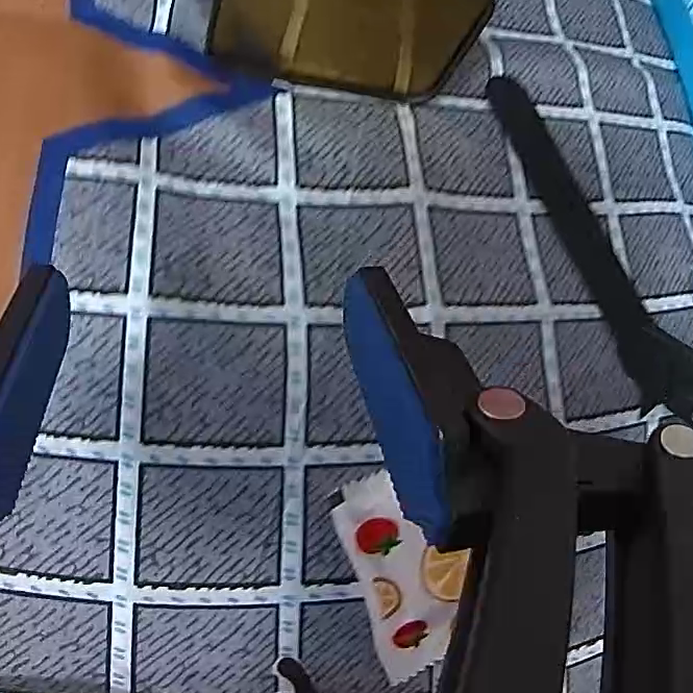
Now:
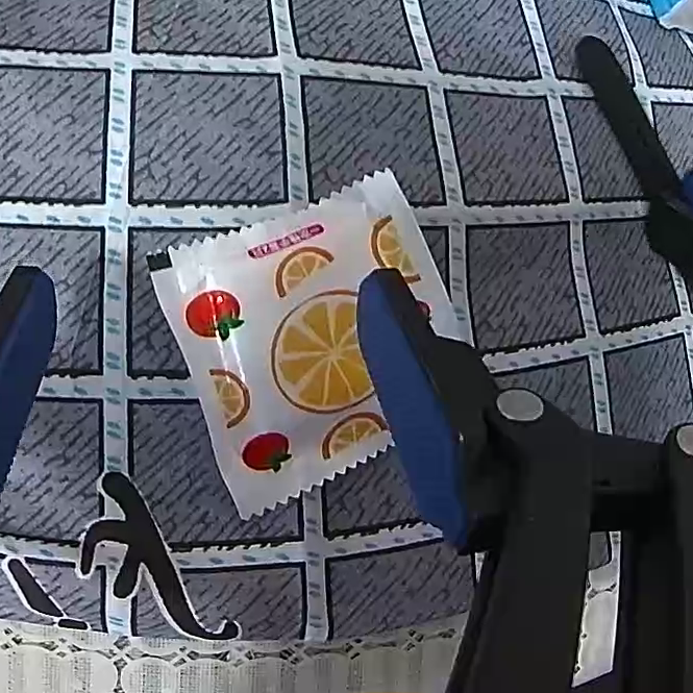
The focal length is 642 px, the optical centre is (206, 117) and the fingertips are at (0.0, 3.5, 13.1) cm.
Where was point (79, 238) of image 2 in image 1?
[262, 476]
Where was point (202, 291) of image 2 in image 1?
[368, 518]
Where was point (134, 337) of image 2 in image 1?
[308, 554]
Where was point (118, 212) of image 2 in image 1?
[295, 452]
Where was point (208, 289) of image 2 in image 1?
[373, 517]
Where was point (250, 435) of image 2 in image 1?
[400, 623]
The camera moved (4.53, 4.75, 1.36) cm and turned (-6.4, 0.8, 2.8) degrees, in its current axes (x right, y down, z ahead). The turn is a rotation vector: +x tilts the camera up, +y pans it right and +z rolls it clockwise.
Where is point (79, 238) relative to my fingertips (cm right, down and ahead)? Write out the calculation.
Same point in image 1: (262, 476)
Lens distortion: noticeable, but triangulation still works here
With the camera's turn undone = (262, 476) rotated by (6.4, -0.8, -2.8) degrees = (265, 384)
Shift in x = 265 - 79 = 186 px
Pixels from centre = 265 - 206 = 59 px
Depth = (focal length × move right - pixels from centre × move ahead) / shift = (642 × 4.53 - 59 × 1.36) / 186 = (2908.26 - 80.24) / 186 = 2828.02 / 186 = 15.2 cm
Right of the camera = (x - centre x) × depth / focal length = (79 - 206) × 15.2 / 642 = -3.0 cm
Down from the camera = (y - centre y) × depth / focal length = (238 - 117) × 15.2 / 642 = 2.9 cm
From the fingertips = (right, down, depth) - fingertips = (-3.0, 2.9, 15.2) - (0.0, 3.5, 13.1) = (-3.0, -0.6, 2.1) cm
Is that point where the fingertips would close? no
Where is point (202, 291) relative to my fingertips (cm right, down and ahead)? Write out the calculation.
Same point in image 1: (368, 518)
Lens distortion: too large to triangulate
Estimated depth ≈ 13.5 cm
Right of the camera = (x - centre x) × depth / focal length = (202 - 206) × 13.5 / 642 = -0.1 cm
Down from the camera = (y - centre y) × depth / focal length = (291 - 117) × 13.5 / 642 = 3.7 cm
From the fingertips = (right, down, depth) - fingertips = (-0.1, 3.7, 13.5) - (0.0, 3.5, 13.1) = (-0.1, 0.2, 0.4) cm
Is that point where the fingertips would close? yes
